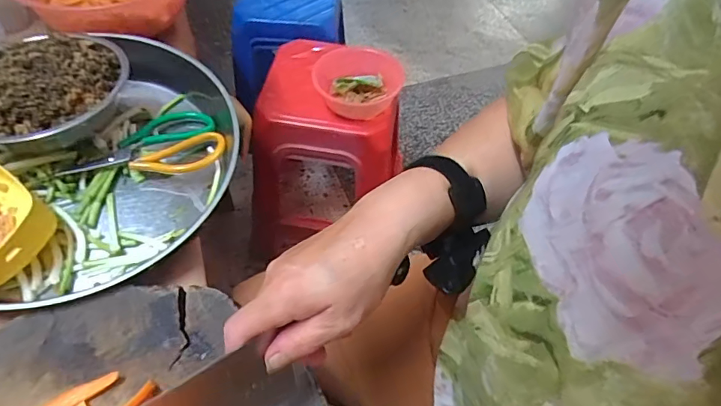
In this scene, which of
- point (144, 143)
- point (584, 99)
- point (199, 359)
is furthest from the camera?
point (144, 143)

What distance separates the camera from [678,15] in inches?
7.80

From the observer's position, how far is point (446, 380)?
43.5cm

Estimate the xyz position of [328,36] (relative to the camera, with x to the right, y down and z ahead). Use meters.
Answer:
(-0.098, -0.512, 1.412)

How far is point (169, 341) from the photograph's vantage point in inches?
15.87

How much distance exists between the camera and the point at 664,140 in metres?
0.201

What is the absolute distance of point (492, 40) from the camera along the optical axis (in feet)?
6.766

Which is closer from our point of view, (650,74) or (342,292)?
(650,74)

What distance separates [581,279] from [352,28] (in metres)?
2.184

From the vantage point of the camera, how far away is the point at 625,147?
21.6 centimetres

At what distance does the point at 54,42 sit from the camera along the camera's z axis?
530mm

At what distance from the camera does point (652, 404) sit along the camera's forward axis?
219 millimetres

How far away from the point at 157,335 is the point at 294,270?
7.65 inches

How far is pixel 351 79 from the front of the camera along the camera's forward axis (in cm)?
94.3

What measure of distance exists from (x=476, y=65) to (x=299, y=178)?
99.3 cm

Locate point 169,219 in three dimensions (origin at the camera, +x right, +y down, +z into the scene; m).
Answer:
(-0.216, 0.019, 0.520)

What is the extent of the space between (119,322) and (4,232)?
17.4 centimetres

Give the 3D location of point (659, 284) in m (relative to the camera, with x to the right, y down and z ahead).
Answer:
(0.136, 0.037, 0.208)

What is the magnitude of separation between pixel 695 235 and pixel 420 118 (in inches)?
62.15

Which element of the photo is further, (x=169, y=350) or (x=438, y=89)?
(x=438, y=89)

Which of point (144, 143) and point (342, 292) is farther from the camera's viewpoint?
point (144, 143)

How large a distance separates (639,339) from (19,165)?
0.592 m

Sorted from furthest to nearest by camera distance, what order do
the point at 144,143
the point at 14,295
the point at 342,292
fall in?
the point at 144,143 → the point at 14,295 → the point at 342,292
